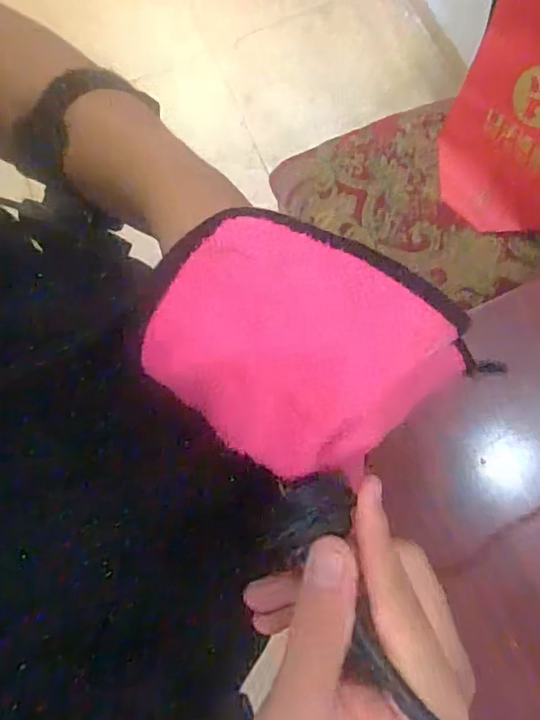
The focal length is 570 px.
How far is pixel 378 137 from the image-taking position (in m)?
0.960

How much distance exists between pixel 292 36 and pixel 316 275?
6.282ft

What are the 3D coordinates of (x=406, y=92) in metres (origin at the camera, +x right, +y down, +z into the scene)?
(0.461, -0.920, 1.780)

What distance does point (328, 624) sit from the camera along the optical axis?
0.254 m

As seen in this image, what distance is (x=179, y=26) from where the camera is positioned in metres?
1.652

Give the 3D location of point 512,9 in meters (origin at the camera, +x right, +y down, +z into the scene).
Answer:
(0.358, -0.522, 0.723)

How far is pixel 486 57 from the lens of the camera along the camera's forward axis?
795mm

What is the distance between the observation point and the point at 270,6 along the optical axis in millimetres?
1814

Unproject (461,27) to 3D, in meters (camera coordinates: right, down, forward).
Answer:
(0.606, -1.072, 1.601)

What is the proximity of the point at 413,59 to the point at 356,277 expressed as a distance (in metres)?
1.843

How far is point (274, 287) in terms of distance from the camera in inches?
9.02

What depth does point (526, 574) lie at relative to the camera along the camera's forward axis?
0.539 metres

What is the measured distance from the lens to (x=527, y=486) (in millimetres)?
555

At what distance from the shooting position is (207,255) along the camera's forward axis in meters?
0.235

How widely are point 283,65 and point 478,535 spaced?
1773mm
